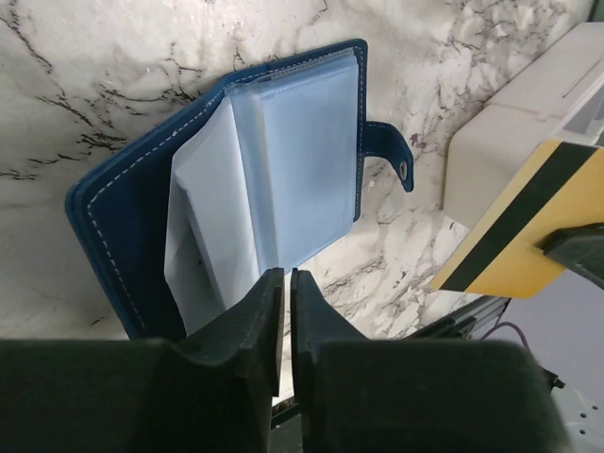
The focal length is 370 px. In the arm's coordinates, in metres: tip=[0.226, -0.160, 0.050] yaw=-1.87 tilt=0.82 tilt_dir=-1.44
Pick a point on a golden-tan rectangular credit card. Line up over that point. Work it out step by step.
Golden-tan rectangular credit card: pixel (554, 193)
Spot straight below the gripper: (254, 254)
Gap right in the picture ≈ 0.066 m
Gap up in the picture ≈ 0.038 m
Picture right, in the arm's axes = (cos(yaw), sin(yaw)) = (cos(-1.87), sin(-1.87)) = (-0.295, -0.956)
Picture up, in the arm's axes = (-sin(yaw), cos(yaw)) = (0.956, -0.295)
Move = gap right × picture right + gap up × picture up = 0.066 × (-0.295, -0.956) + 0.038 × (0.956, -0.295) = (0.017, -0.074) m
New position = tip + move = (0.226, -0.160) + (0.017, -0.074) = (0.243, -0.234) m
Length of the move = √(0.017² + (-0.074)²) = 0.076 m
Lined up before the move (within 0.02 m)? 0.076 ≥ 0.02, so no
